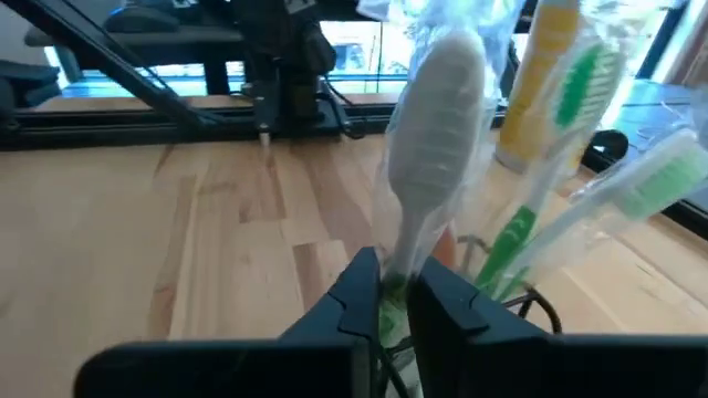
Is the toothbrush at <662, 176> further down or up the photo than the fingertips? up
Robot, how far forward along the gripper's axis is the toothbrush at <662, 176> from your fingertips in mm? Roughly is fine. 11
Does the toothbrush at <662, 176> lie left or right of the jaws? right
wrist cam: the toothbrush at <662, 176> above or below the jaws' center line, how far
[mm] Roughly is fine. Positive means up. 23
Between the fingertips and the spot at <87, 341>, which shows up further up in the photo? the fingertips
